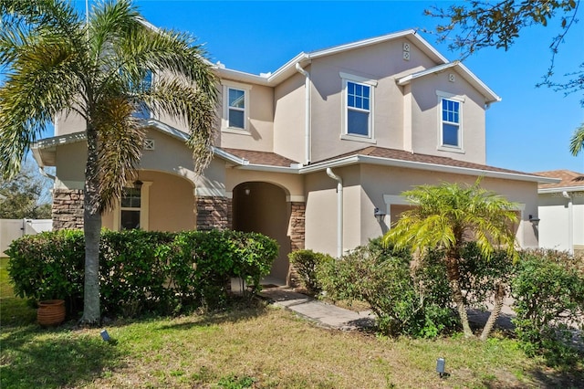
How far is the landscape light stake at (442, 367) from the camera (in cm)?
526.2
